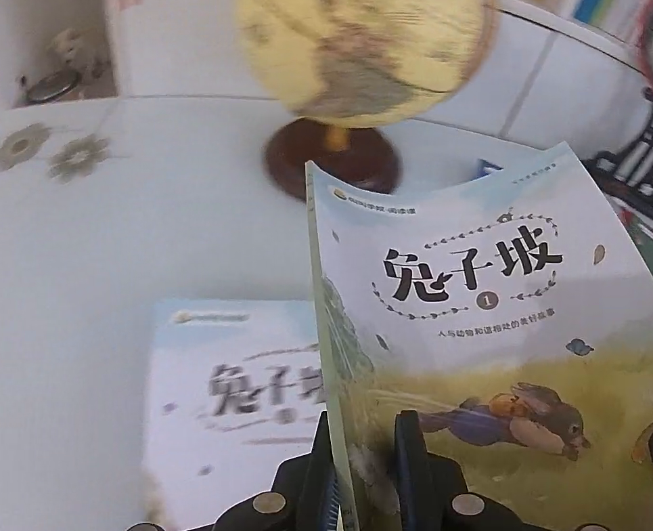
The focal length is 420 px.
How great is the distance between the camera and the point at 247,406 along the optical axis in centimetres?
24.2

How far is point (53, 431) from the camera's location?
0.773 feet

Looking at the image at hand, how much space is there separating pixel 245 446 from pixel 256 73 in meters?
0.255

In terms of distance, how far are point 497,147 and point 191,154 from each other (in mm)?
367

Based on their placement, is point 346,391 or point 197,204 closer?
point 346,391

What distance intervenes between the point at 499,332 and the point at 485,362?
0.014 metres

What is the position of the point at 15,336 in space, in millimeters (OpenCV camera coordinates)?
(-262, 49, 273)

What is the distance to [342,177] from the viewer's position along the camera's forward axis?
387 mm

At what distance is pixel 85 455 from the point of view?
230mm

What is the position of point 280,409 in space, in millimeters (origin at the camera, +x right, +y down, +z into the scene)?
(-29, 87, 243)

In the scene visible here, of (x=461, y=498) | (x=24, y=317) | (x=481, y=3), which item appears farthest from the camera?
(x=24, y=317)

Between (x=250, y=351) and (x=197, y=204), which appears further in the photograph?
(x=197, y=204)

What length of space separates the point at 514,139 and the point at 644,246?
0.223 metres

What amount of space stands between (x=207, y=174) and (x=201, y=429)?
10.03 inches

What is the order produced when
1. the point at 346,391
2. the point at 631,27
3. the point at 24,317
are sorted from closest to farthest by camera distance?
the point at 346,391 < the point at 24,317 < the point at 631,27

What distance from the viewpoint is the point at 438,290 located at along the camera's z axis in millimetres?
151

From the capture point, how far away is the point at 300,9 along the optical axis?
22.0 cm

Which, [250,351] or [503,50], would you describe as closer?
[250,351]

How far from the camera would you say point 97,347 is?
0.278 meters

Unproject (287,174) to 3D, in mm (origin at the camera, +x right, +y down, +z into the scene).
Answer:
(-37, -86, 386)

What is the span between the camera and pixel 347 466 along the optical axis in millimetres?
94

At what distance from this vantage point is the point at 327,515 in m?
0.075

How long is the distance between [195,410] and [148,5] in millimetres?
422
